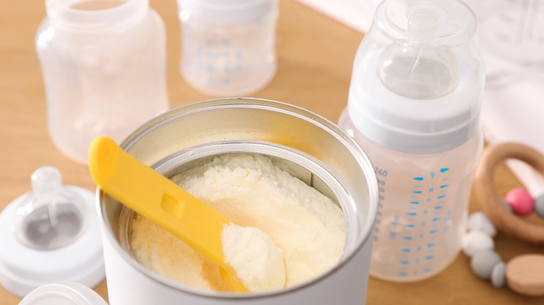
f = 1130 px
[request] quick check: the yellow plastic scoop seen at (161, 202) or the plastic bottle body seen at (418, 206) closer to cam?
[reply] the yellow plastic scoop
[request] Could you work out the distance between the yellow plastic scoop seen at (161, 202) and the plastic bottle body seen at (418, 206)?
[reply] roughly 16.4 cm
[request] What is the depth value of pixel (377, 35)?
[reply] roughly 54.9 cm
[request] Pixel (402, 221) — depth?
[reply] roughly 56.2 cm
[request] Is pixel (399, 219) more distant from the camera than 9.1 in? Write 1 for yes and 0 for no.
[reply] 1
